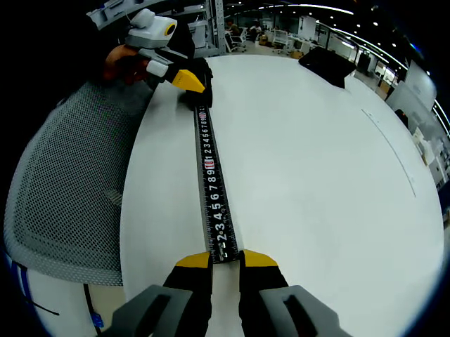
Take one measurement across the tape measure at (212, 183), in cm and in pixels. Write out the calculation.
Real size ~ 2.5 cm
Edge pixels: (200, 186), (224, 181)
Apparent size = sqrt((224 - 200)**2 + (186 - 181)**2) = 25 px
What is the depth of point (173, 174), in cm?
16.8
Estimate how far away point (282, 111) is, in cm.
22.7
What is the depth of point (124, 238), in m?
0.13
